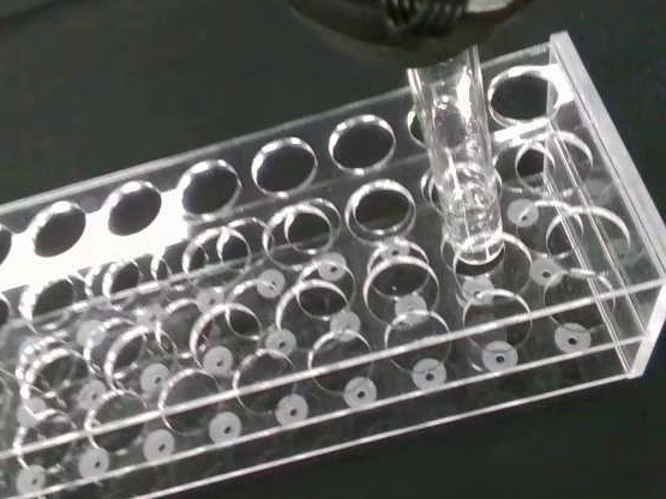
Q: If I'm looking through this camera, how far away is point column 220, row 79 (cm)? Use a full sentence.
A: The distance from the camera to point column 220, row 79 is 33.4 cm.
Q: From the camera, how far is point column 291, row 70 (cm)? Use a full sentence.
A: The depth at point column 291, row 70 is 32.7 cm.
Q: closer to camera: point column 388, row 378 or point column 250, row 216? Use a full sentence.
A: Weighing point column 388, row 378 against point column 250, row 216 for camera distance, the nearer is point column 250, row 216.
